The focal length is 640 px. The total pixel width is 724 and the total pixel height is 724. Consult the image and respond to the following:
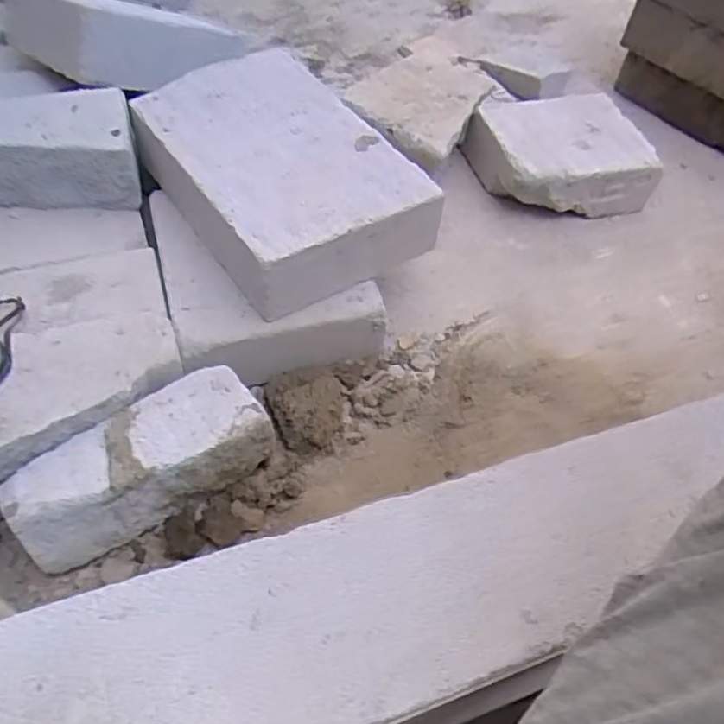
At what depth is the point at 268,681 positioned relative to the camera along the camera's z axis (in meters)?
0.286

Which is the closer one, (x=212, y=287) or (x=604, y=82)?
(x=212, y=287)

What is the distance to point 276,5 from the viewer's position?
1.163m

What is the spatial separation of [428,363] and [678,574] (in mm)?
436

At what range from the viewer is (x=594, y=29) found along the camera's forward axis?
3.835 feet

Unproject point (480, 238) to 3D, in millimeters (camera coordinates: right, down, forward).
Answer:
(147, -152, 792)

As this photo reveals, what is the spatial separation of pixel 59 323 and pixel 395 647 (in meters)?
0.415

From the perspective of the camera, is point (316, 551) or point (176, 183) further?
point (176, 183)

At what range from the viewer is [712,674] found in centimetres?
22.5

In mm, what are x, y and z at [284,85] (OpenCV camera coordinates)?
(-85, -304, 703)

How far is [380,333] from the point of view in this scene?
2.048 feet

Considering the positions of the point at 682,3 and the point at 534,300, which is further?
the point at 682,3

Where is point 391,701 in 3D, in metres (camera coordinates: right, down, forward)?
(0.013, 0.151, 0.284)

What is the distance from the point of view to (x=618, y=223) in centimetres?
84.3

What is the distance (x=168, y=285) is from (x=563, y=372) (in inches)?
16.31

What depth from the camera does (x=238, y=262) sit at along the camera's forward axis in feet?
1.881

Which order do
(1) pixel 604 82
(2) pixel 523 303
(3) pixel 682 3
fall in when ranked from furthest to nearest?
1. (1) pixel 604 82
2. (3) pixel 682 3
3. (2) pixel 523 303

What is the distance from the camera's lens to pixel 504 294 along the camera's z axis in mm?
743

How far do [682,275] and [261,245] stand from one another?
544 mm

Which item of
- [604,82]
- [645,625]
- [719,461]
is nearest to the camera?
[645,625]

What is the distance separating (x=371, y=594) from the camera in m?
0.313

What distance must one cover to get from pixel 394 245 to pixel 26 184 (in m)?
0.380

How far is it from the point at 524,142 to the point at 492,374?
32.2cm
